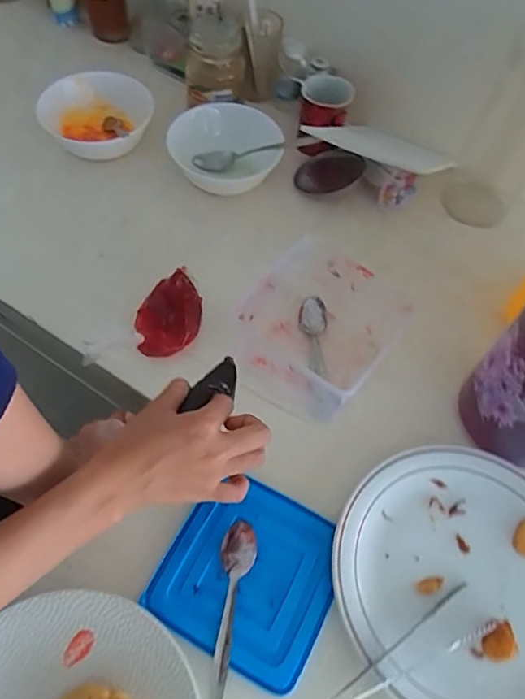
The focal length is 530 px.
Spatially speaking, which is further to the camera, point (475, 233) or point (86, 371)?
point (475, 233)

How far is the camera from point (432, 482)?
19.29 inches

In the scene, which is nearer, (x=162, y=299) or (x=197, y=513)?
(x=197, y=513)

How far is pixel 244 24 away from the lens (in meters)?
0.690

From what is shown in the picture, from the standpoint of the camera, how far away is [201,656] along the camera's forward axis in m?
0.413

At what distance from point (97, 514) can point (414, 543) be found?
274mm

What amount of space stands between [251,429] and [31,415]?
15.3 cm

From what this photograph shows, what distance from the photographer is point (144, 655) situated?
0.401m

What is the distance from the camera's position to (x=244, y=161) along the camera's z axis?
666 mm

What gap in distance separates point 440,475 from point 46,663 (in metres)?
0.359

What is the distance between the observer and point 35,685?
393 millimetres

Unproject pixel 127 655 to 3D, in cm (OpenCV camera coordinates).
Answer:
(-10.2, 23.0, 40.2)

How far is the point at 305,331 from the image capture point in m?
0.569

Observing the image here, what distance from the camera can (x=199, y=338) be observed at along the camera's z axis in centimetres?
55.0

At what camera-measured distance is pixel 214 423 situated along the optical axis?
0.381m

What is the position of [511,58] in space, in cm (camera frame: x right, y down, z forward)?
(27.4, -32.0, 58.5)

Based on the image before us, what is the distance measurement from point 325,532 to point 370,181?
431mm

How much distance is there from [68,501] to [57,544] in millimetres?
27

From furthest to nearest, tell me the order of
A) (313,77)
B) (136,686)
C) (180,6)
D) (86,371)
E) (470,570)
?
1. (180,6)
2. (313,77)
3. (86,371)
4. (470,570)
5. (136,686)

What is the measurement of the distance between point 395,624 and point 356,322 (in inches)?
11.40

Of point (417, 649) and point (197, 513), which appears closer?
point (417, 649)

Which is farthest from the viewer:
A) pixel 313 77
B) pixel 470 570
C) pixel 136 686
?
pixel 313 77

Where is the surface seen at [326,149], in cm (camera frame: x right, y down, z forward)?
(8.3, -26.1, 68.8)
